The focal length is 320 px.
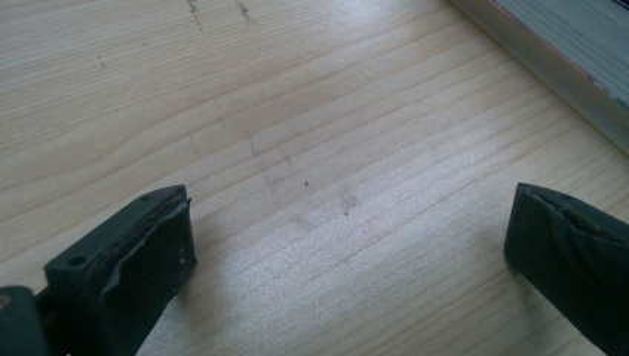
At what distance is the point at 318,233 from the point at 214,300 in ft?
0.117

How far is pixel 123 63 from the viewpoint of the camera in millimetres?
132

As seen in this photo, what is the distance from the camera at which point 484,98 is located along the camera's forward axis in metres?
0.122

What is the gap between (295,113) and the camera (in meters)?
0.120

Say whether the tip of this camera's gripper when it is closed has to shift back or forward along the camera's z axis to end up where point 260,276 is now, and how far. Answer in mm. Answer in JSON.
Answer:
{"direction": "back", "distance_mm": 19}

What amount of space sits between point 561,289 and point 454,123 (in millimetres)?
66

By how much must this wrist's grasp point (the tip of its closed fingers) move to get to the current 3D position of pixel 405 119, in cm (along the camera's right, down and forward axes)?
(2.4, -2.9, 0.5)

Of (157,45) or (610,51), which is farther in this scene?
(157,45)

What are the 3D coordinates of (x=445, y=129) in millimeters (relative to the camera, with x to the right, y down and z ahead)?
(47, -18, 116)

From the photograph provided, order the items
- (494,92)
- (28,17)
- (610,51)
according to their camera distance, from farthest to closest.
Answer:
1. (28,17)
2. (494,92)
3. (610,51)

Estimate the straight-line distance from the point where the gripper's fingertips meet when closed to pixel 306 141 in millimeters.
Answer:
24

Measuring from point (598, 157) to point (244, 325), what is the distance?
0.424ft

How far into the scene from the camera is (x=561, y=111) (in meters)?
0.119

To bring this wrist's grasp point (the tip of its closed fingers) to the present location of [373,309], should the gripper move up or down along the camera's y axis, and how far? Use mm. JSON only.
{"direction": "down", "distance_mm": 30}

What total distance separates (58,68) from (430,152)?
5.95 inches

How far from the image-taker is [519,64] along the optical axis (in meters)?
0.129

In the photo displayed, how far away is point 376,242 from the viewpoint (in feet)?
0.325

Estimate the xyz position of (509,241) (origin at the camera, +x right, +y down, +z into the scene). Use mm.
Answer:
(55, 18, 91)

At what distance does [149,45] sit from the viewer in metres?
0.136

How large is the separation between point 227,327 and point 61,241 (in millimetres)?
60

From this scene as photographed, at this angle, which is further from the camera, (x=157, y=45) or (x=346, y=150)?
(x=157, y=45)

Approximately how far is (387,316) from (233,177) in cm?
6.5

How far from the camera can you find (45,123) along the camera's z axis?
119 millimetres

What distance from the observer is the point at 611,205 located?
0.103 meters

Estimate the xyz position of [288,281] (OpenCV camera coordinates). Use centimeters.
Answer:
(-0.8, 3.0, 9.4)

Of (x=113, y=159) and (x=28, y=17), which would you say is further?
(x=28, y=17)

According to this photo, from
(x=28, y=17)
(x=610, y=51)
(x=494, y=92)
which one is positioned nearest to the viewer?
(x=610, y=51)
